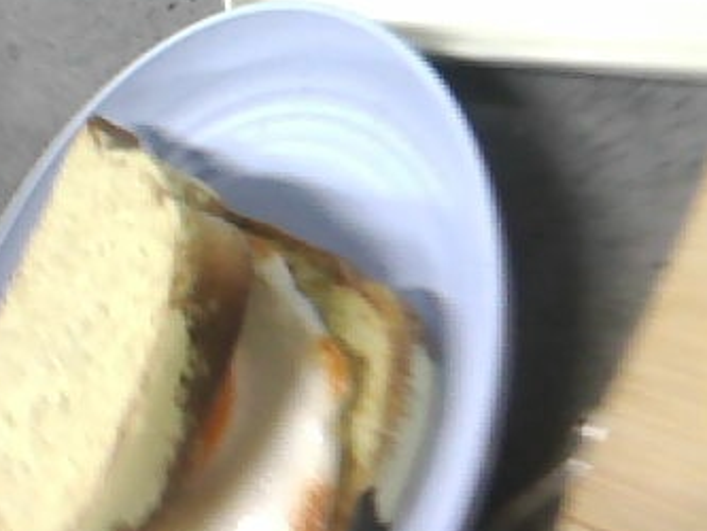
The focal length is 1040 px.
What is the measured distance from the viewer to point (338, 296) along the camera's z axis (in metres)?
0.252

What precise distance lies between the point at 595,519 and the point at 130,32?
0.890 ft

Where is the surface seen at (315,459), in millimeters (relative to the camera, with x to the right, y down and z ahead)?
(-8, 43, 231)

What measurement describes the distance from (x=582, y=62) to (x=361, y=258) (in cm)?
7.5

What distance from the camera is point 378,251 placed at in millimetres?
279

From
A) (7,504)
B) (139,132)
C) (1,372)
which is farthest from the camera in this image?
(139,132)

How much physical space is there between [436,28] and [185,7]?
0.128 meters

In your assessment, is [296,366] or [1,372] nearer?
[296,366]

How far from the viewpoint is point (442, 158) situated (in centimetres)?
25.2

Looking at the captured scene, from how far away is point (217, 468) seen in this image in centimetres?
24.6

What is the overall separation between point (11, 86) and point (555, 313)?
296mm

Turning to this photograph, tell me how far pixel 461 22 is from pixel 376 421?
0.367 feet

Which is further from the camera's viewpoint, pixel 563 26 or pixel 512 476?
pixel 563 26

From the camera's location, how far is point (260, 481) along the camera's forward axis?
23.7cm

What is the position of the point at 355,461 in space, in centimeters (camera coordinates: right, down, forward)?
(0.1, 4.4, 23.4)

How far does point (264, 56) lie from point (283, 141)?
25 millimetres

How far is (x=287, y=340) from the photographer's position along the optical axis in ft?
0.816

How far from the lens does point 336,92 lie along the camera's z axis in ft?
0.954

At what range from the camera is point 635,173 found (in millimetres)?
242

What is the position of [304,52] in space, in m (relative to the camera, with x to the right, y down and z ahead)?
(-0.014, -0.058, 0.291)

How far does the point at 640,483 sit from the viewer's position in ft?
0.666

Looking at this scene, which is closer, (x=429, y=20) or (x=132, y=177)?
(x=132, y=177)

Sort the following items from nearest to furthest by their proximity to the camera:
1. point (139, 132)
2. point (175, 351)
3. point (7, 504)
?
point (175, 351)
point (7, 504)
point (139, 132)
